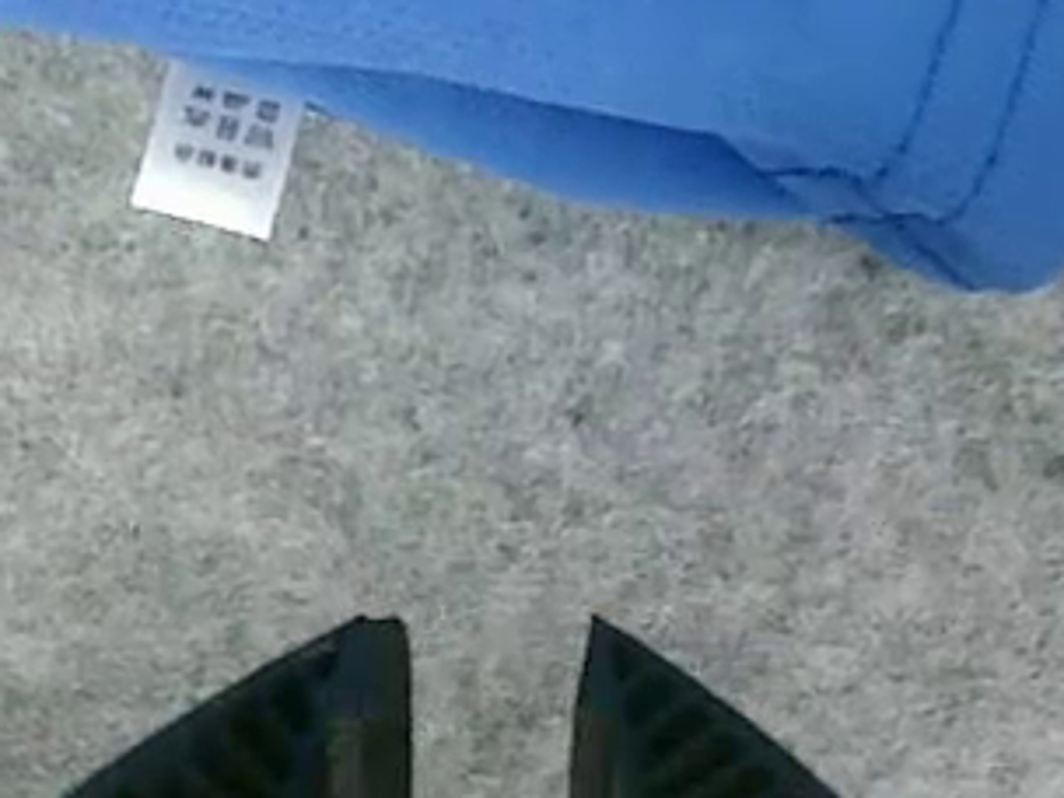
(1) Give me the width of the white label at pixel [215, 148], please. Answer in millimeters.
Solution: 13 mm.
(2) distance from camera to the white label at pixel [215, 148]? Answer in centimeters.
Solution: 14.9 cm.
